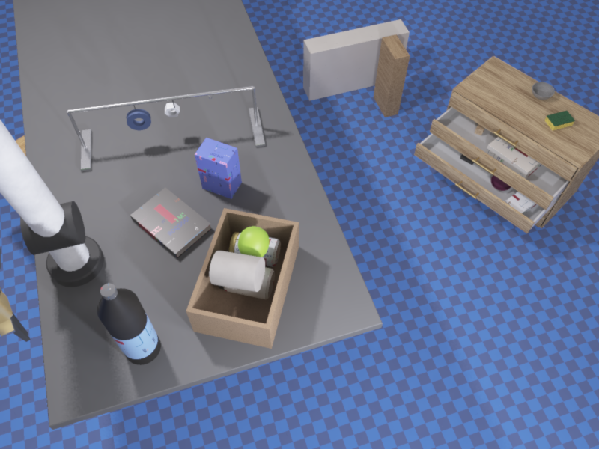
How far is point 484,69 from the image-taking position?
261.9 centimetres

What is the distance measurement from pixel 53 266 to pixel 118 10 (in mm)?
1108

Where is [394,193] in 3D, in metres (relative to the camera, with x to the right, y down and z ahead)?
(0.462, -0.150, 2.787)

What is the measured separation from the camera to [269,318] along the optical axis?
132.7 centimetres

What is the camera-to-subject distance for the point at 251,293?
143.9 centimetres

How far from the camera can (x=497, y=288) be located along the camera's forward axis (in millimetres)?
2505

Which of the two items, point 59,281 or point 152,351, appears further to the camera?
point 59,281

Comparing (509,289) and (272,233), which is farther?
(509,289)

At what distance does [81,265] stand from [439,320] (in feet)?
4.96

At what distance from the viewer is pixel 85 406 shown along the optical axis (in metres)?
1.33

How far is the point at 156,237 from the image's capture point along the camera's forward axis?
156.0cm

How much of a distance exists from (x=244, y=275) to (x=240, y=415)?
1.06 metres

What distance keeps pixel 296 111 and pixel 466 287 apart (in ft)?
4.22

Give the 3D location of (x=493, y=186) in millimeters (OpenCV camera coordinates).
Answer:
(866, -169, 2577)

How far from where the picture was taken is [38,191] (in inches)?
47.62

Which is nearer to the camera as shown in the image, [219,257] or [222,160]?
[219,257]

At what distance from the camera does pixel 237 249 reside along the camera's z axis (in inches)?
58.69
